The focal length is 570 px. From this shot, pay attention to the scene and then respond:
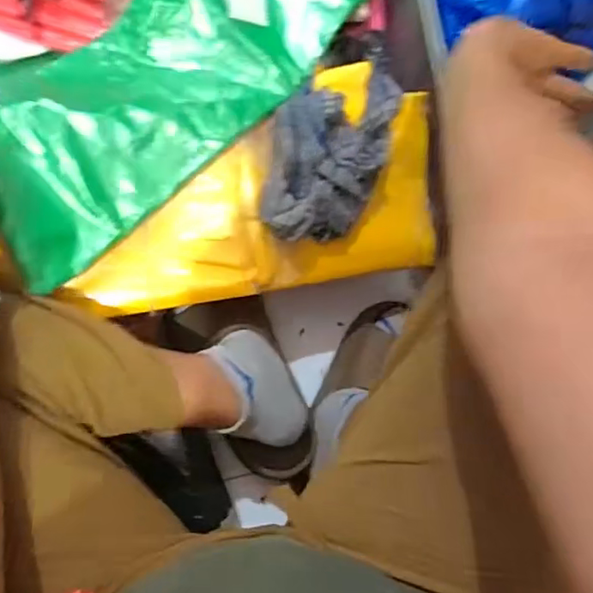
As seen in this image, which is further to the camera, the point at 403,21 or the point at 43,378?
the point at 403,21

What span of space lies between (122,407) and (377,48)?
0.46 m

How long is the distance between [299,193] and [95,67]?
8.43 inches

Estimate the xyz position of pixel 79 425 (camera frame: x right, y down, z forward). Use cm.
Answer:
(-17.4, 10.2, 43.2)

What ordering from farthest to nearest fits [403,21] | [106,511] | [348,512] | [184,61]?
[403,21] → [184,61] → [106,511] → [348,512]

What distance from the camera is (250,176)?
0.52 m

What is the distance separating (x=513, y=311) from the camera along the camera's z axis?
0.25m

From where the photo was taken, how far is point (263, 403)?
0.53 m

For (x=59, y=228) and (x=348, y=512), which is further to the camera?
(x=59, y=228)

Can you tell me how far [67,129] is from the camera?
1.496 ft

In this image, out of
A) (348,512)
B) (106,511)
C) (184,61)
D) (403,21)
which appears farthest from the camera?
(403,21)

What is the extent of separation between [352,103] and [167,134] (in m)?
0.18

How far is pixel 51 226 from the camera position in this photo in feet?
1.49

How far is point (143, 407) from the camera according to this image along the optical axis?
45.9cm

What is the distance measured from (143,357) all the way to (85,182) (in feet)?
0.52

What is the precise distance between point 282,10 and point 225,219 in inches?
7.92

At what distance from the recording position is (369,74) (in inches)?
21.78

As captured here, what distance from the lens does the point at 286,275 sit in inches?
21.94

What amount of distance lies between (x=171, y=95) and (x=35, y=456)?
32.1cm

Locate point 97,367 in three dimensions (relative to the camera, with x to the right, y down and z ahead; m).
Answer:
(-0.161, 0.057, 0.439)

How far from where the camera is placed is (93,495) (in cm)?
44.0

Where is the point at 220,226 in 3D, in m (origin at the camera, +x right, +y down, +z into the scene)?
(-0.074, -0.065, 0.527)

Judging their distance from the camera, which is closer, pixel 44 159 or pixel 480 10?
pixel 44 159
